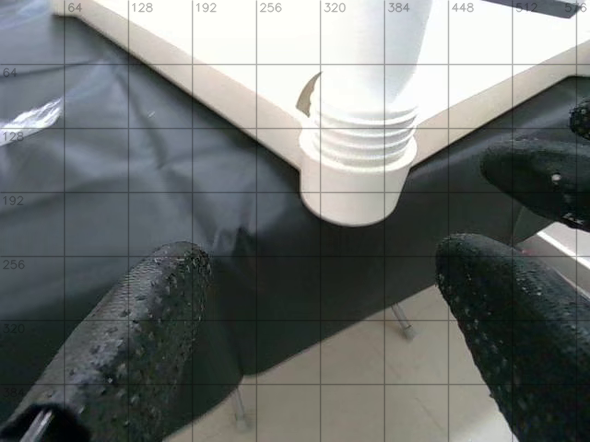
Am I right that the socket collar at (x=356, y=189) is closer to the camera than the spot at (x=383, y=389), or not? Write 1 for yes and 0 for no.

1

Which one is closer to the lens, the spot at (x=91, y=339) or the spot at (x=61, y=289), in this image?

the spot at (x=91, y=339)

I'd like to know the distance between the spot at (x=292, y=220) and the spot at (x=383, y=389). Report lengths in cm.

77.6 cm

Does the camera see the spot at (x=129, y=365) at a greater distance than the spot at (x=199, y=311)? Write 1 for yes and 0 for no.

0

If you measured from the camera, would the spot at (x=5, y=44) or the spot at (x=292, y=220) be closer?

the spot at (x=292, y=220)

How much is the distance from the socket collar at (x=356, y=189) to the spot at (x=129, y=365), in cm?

14.2 cm

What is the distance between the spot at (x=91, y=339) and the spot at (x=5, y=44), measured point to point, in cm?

40.4 cm

